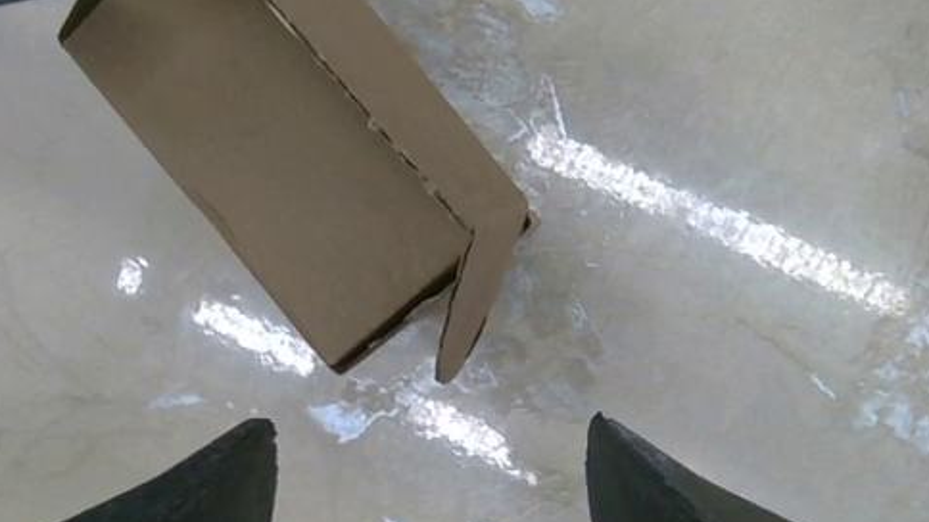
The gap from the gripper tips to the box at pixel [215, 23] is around eleven centimetres.
